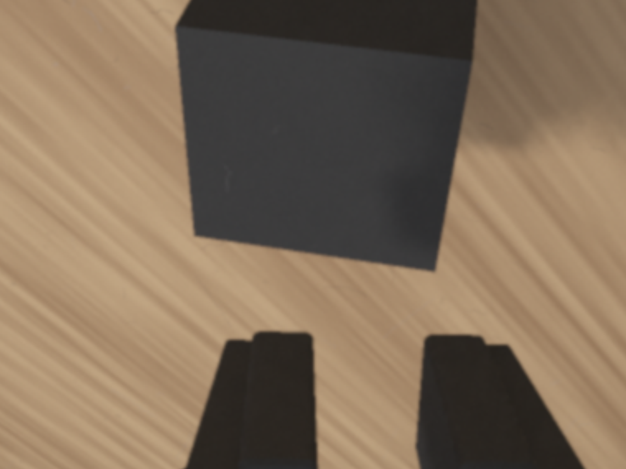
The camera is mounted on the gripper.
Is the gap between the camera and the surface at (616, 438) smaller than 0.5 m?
Yes

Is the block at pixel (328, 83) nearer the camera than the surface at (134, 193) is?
Yes

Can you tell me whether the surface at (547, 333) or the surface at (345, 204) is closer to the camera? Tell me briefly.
I'd say the surface at (345, 204).

